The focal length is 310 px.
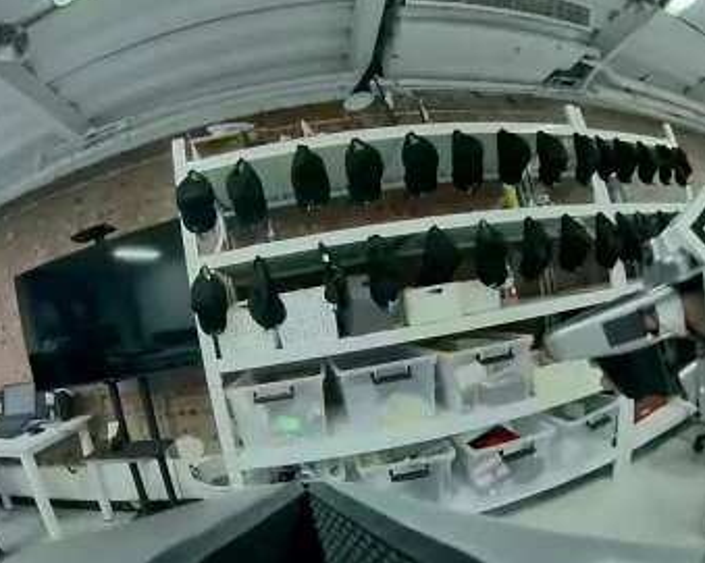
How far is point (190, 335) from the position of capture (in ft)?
4.139

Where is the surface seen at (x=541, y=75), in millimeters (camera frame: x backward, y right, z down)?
(-1920, 1342, -1436)

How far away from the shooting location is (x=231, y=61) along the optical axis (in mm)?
1719

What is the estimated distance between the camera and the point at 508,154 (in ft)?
4.168

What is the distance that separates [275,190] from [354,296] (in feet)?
2.371

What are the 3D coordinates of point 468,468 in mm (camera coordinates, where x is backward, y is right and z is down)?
(-1215, 535, 794)

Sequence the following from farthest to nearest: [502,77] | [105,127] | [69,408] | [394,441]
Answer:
[502,77] > [105,127] > [69,408] > [394,441]

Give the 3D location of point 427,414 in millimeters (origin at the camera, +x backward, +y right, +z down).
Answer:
(-1252, 328, 550)

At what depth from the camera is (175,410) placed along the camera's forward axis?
161.4cm

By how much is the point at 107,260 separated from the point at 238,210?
0.762m

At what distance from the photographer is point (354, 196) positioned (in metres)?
1.229

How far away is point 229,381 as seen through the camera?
1227 millimetres

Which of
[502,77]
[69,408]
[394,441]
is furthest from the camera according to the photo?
[502,77]

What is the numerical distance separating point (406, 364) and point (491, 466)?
62.7 cm

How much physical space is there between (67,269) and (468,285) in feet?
6.334

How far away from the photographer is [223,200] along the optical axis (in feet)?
4.863

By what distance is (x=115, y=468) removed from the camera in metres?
1.477

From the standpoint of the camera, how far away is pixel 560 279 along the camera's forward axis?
189.3 cm

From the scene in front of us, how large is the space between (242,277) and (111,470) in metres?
1.645

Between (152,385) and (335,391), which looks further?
(152,385)

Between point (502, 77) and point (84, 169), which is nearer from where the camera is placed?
point (84, 169)

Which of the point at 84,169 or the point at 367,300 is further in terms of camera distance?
the point at 84,169

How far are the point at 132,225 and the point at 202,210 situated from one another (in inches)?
39.13
